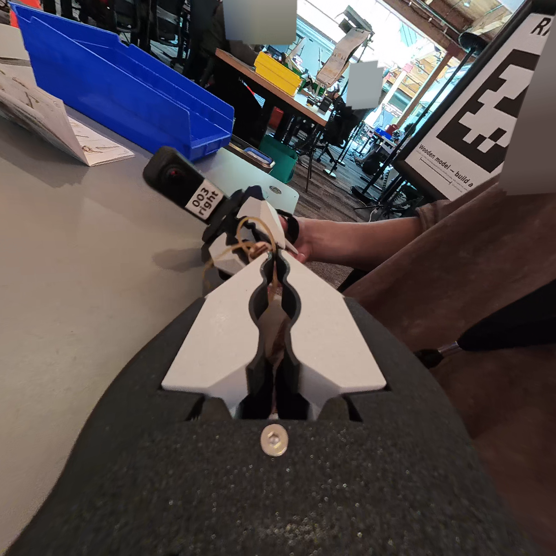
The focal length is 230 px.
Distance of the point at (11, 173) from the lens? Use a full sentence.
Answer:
The point at (11, 173) lies at roughly 0.263m from the camera.
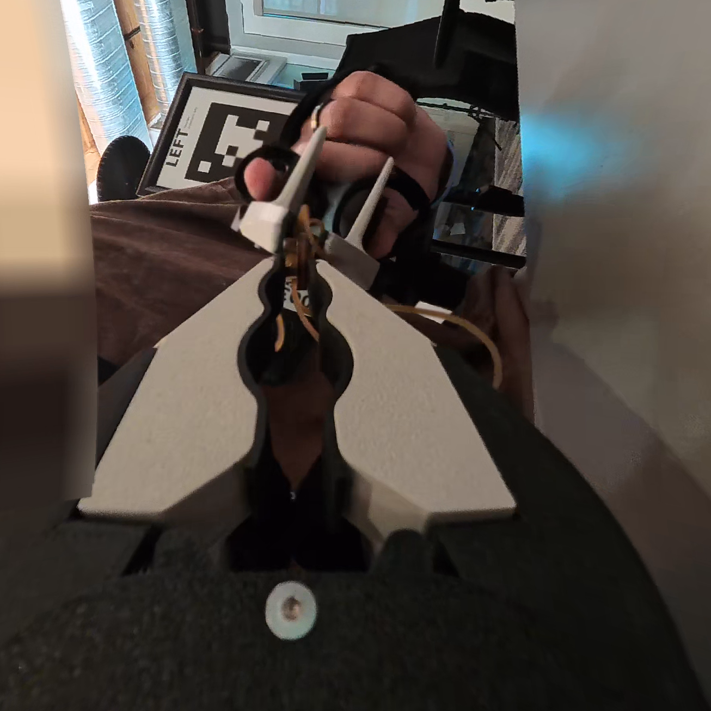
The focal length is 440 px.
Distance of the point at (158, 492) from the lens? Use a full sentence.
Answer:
The point at (158, 492) lies at roughly 0.065m from the camera.
